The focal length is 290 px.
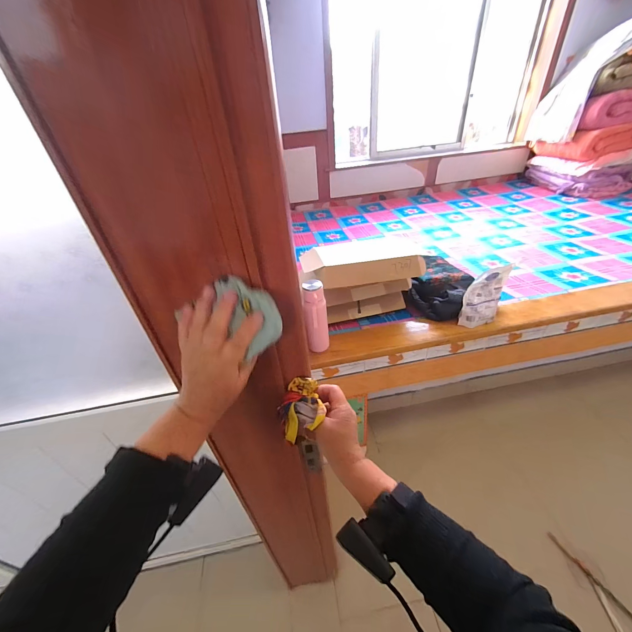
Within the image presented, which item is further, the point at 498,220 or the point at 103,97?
the point at 498,220

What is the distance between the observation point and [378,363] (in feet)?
3.574

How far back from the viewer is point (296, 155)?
2.177 meters

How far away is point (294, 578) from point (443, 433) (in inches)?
46.95

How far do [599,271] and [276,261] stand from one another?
70.82 inches

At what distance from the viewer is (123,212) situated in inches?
10.65

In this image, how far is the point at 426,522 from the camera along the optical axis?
1.039 feet

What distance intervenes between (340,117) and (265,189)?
7.664 feet

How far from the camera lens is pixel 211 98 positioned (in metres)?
0.229

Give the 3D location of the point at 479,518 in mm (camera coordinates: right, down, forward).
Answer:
(833, 1029, 1467)

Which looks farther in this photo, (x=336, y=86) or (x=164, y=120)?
(x=336, y=86)

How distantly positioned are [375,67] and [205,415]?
109.76 inches

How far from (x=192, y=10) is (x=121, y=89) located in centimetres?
7.7

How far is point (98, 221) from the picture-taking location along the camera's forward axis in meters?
0.271

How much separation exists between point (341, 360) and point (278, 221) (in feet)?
2.683

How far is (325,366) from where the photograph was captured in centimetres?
106.1

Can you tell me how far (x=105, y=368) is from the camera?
2.134ft

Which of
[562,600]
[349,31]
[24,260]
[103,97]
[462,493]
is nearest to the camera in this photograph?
[103,97]

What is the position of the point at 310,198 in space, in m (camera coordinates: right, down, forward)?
(-0.043, -0.985, 2.417)

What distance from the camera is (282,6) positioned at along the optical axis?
6.114 feet

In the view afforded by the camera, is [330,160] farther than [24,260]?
Yes

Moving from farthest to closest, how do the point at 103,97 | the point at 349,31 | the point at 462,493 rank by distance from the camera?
the point at 349,31
the point at 462,493
the point at 103,97

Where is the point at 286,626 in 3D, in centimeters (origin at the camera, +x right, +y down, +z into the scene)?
(-10.6, 109.9, 102.1)
